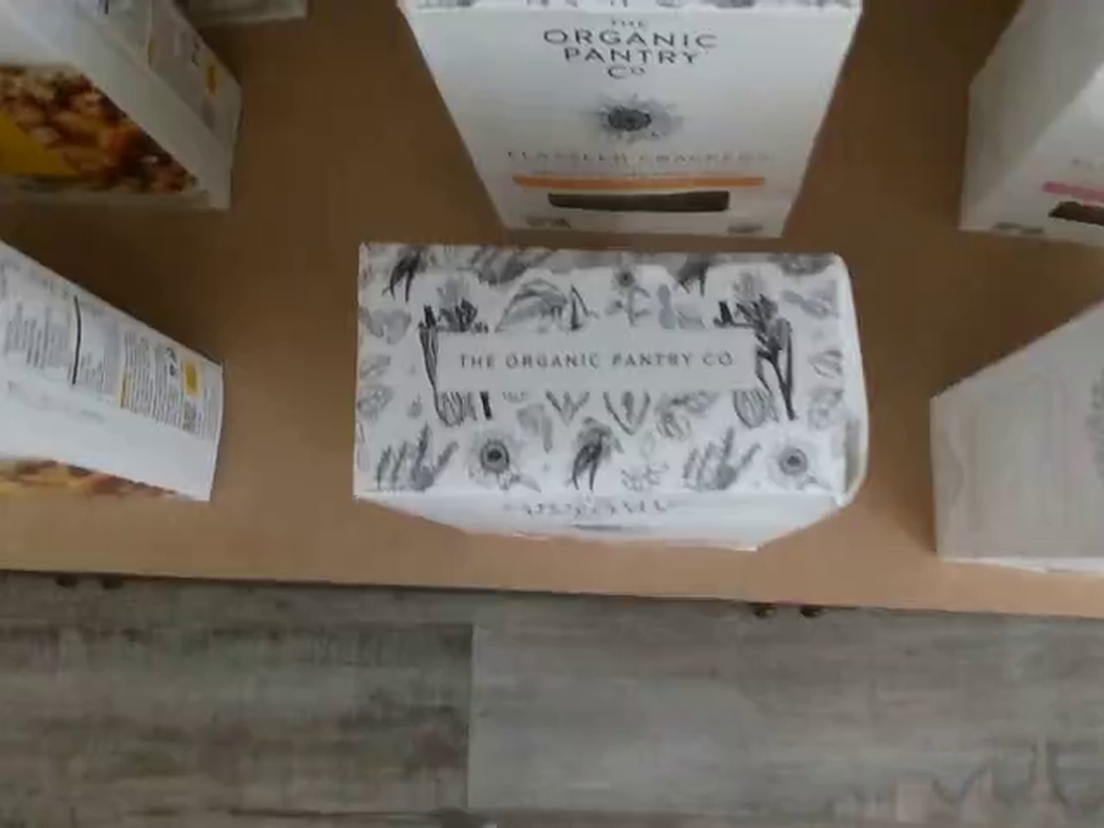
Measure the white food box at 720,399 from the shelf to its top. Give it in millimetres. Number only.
193
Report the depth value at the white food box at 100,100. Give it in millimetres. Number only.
356
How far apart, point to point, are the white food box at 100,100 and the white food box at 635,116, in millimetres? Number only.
183
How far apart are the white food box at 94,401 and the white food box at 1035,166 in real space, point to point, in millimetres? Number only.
326
